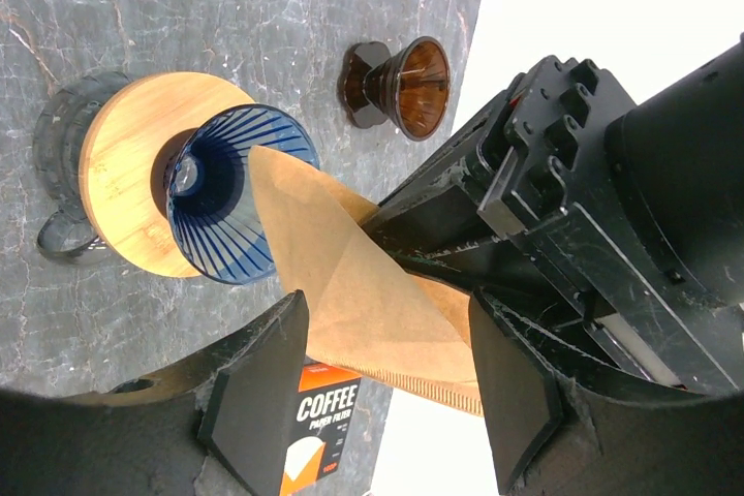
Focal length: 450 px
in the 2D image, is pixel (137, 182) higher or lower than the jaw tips Pixel (137, 182) is higher in the 2D image.
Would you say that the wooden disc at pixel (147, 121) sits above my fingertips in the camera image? Yes.
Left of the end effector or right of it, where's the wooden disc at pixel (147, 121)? Going by the photo, left.
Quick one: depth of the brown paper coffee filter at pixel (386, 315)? The camera is 17.6 cm from the brown paper coffee filter at pixel (386, 315).
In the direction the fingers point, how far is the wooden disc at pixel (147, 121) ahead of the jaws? It's 11.4 cm.
